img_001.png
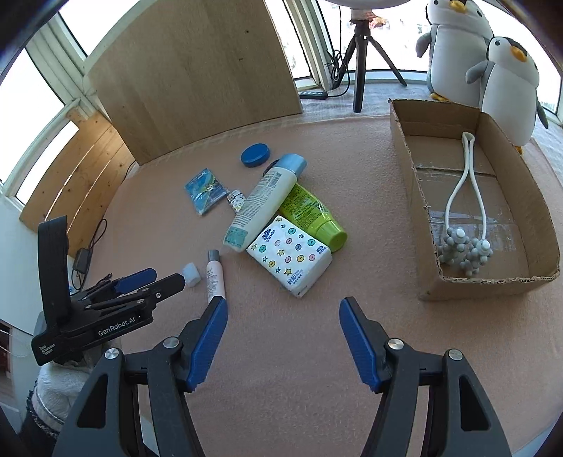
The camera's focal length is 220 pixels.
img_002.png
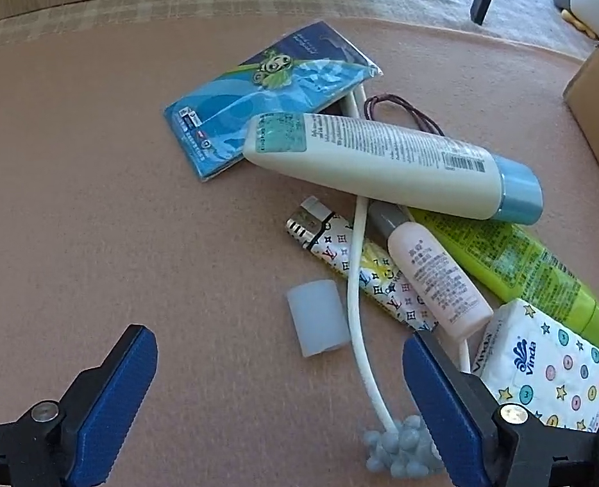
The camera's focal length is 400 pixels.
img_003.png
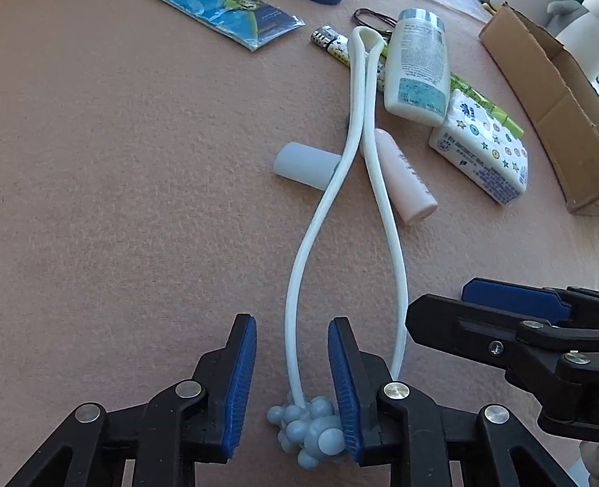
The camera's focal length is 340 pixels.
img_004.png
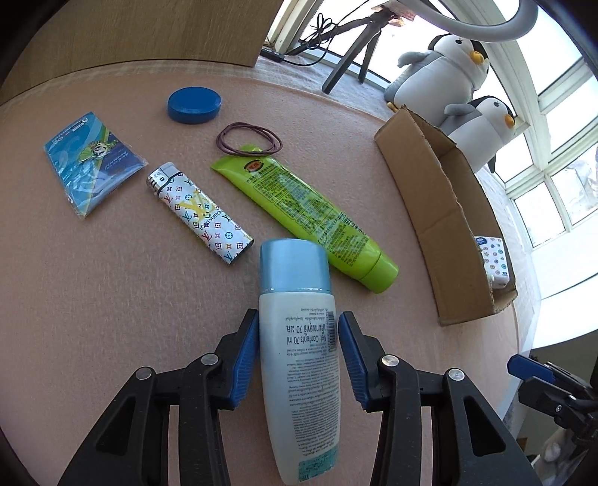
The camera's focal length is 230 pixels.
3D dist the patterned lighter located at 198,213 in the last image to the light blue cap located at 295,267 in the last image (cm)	6.4
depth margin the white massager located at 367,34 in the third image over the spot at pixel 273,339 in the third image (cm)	4.1
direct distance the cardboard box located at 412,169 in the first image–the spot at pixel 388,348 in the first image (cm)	16.9
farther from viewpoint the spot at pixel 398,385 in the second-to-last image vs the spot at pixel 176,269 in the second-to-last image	spot at pixel 176,269 in the second-to-last image
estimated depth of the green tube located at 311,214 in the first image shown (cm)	23.1
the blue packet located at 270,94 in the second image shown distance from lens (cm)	19.4
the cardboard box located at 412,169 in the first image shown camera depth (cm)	16.9
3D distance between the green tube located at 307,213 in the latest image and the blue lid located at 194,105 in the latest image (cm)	13.7
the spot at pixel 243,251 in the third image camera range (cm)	14.4
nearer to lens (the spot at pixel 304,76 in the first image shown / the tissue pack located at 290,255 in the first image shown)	tissue pack located at 290,255 in the first image shown
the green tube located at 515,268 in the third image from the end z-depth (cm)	17.6
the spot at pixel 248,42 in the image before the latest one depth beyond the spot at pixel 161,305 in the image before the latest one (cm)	6.1
